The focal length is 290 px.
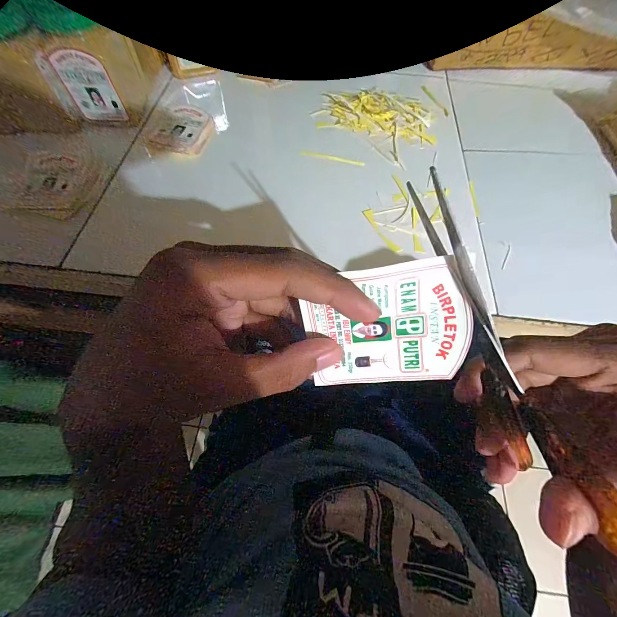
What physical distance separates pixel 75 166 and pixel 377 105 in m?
0.366

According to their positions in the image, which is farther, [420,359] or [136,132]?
[136,132]

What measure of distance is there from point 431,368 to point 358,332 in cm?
3.9

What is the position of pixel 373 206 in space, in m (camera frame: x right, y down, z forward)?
(0.070, -0.110, 0.315)

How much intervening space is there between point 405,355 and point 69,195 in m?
0.351

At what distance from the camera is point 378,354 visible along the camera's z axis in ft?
0.473

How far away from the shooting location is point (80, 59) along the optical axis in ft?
0.949

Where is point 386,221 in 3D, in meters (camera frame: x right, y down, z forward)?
(0.081, -0.091, 0.305)

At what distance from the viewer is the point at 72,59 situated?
0.290 m

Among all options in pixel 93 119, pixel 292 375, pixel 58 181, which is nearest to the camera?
pixel 292 375

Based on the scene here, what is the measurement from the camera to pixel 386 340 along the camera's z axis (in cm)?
14.1

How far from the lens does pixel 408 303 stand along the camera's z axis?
13.3 cm

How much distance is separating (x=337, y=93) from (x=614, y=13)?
0.396 m

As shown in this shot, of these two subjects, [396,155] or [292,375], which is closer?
[292,375]

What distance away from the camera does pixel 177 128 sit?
13.33 inches

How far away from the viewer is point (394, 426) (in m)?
0.333

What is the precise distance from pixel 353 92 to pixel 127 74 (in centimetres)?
27.4

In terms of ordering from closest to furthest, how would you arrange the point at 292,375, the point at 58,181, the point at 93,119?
the point at 292,375, the point at 58,181, the point at 93,119

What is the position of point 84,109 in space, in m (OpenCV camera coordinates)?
(-0.252, -0.224, 0.329)

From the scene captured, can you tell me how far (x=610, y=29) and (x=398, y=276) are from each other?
0.527 m

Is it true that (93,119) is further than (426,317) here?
Yes

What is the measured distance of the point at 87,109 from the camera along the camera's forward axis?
330 millimetres

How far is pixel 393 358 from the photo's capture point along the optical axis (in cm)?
14.4
